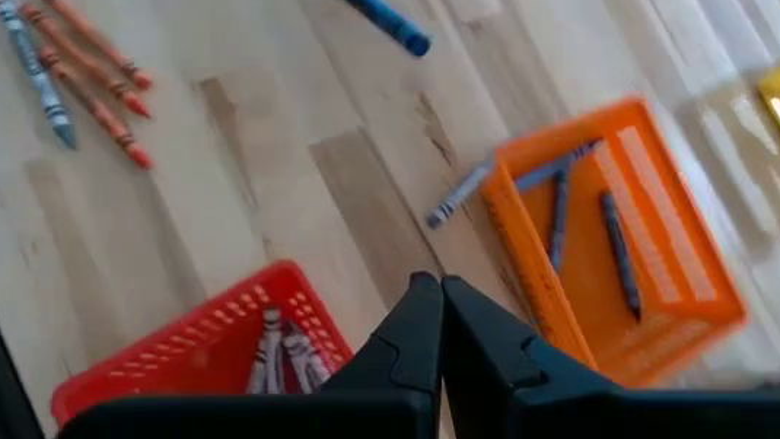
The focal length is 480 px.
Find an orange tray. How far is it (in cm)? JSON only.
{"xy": [634, 350], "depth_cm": 29.0}
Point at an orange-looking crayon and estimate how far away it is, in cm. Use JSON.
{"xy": [59, 67], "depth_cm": 26.0}
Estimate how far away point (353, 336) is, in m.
0.279
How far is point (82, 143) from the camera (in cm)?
26.3
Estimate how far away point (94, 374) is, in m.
0.194
